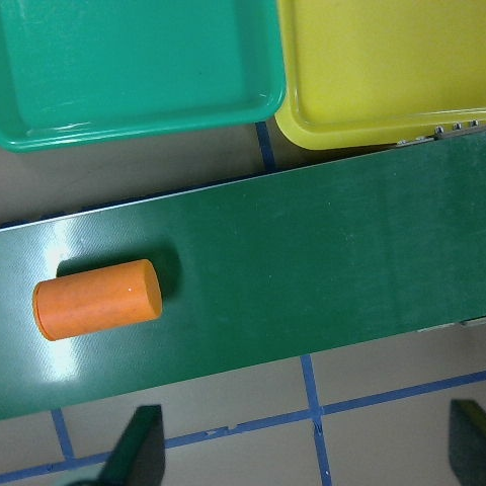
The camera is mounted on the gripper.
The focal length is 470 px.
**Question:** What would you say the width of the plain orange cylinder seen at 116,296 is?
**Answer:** About 4.3 cm

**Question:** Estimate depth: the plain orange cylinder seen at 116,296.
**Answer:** About 33.5 cm

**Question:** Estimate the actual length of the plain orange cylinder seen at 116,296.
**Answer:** About 8.7 cm

